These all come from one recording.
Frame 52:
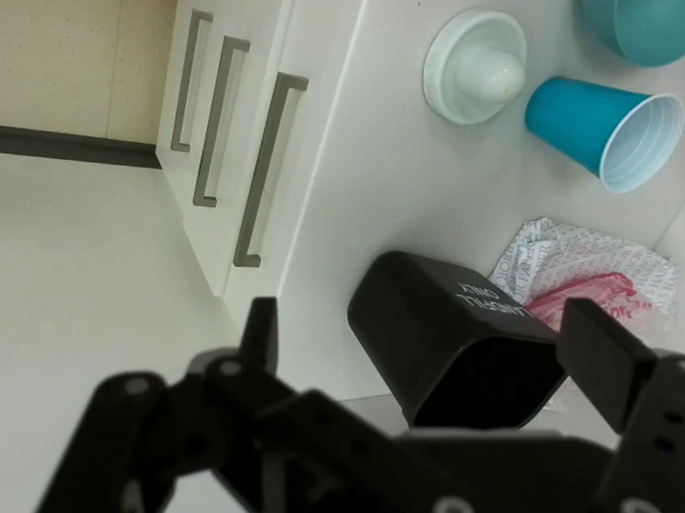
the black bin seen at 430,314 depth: 19.1 in
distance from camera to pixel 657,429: 3.6 in
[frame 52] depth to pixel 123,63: 48.9 in
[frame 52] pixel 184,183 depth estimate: 39.1 in
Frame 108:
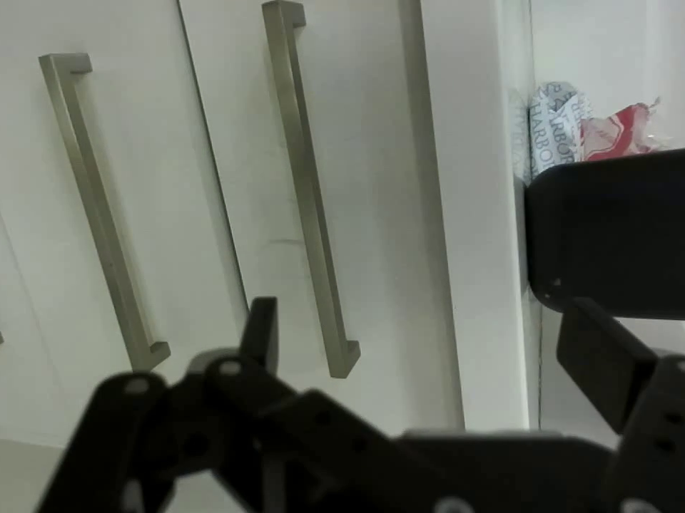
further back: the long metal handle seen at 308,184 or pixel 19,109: pixel 19,109
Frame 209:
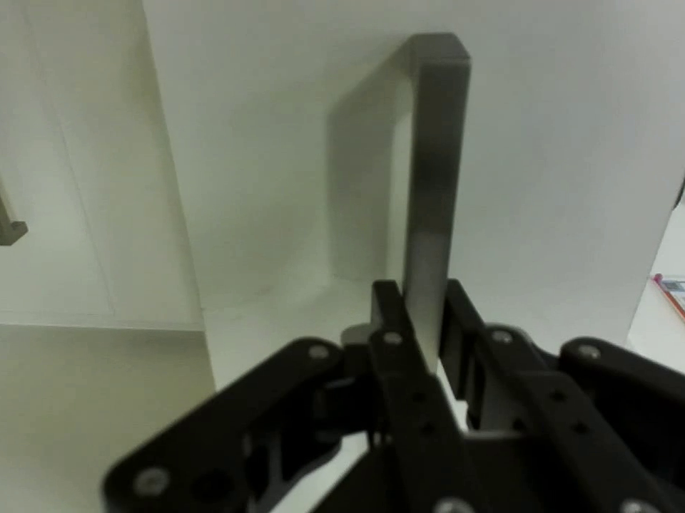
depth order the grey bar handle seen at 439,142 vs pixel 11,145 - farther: pixel 11,145
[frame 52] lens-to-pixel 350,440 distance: 3.4 in
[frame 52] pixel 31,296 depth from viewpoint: 28.9 in
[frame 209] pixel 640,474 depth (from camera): 3.0 in
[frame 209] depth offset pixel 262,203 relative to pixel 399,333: 2.1 in
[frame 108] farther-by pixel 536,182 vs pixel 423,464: 12.3 in
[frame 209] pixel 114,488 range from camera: 3.1 in
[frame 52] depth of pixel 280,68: 24.4 in
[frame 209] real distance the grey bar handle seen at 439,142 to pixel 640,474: 3.4 in
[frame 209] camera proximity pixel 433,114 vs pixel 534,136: pixel 433,114
